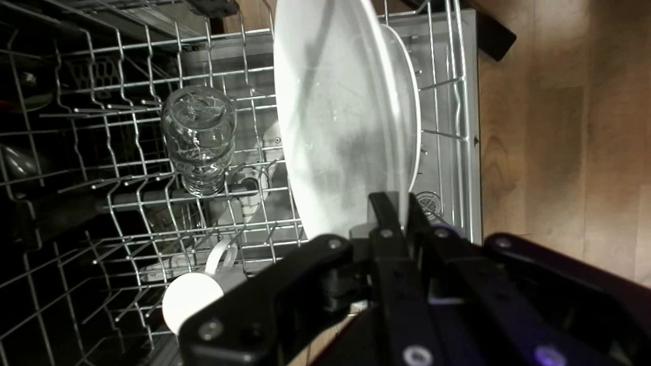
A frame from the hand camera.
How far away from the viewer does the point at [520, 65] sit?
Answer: 1.043 meters
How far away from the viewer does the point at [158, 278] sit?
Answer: 0.588 meters
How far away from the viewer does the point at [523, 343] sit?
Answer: 0.073 meters
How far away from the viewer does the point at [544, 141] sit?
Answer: 1.075 meters
